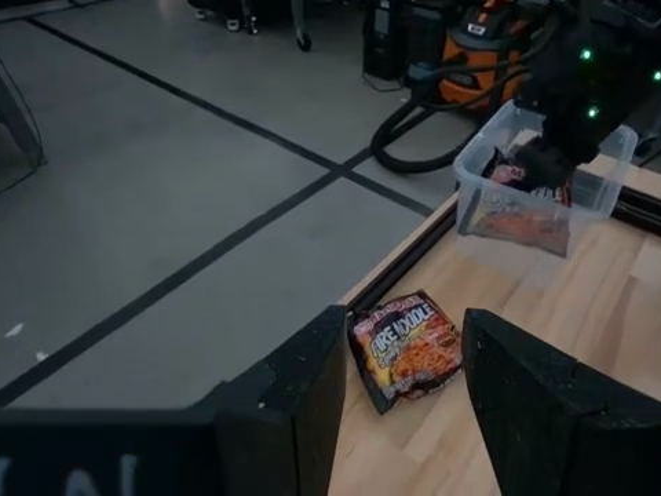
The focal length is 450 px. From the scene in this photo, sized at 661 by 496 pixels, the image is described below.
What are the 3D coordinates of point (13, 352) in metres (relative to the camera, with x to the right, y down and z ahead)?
(-1.049, 0.346, 1.564)

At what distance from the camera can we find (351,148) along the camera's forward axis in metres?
2.447

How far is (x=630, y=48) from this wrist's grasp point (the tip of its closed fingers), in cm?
41.5

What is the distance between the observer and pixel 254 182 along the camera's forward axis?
223.9cm

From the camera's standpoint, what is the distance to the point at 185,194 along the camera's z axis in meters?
2.177

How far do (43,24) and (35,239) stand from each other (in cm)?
294.0

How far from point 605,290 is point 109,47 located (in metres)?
3.957

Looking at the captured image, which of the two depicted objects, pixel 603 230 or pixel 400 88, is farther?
pixel 400 88

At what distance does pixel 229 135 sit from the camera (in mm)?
2570

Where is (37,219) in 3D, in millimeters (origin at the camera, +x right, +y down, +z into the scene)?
(-1285, -124, 2076)

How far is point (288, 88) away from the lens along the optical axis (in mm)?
3007

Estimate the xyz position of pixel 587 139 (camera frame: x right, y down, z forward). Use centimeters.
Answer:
(26.8, -11.3, 44.2)

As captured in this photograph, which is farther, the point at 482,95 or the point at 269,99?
the point at 269,99

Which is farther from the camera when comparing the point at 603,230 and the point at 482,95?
the point at 482,95

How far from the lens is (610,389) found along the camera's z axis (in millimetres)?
62

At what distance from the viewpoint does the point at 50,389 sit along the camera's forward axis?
1.455 metres

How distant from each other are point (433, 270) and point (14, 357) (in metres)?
1.544

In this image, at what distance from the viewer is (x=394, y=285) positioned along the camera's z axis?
1.939 ft

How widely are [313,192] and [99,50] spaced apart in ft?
8.085

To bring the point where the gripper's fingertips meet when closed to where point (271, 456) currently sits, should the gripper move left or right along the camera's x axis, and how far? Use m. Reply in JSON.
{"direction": "left", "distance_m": 0.026}

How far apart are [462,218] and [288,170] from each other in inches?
71.83

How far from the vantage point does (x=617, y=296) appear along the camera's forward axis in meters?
0.561

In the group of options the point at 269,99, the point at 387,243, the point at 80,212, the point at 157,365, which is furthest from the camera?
the point at 269,99

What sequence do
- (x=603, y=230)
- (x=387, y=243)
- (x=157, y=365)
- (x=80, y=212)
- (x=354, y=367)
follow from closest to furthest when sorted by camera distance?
(x=354, y=367) < (x=603, y=230) < (x=157, y=365) < (x=387, y=243) < (x=80, y=212)

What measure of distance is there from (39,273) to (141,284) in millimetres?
419

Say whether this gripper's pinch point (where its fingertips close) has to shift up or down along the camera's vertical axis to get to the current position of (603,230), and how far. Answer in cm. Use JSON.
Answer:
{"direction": "up", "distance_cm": 4.7}

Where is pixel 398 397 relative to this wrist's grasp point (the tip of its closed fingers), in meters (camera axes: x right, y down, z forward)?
(0.051, 0.135, 0.347)
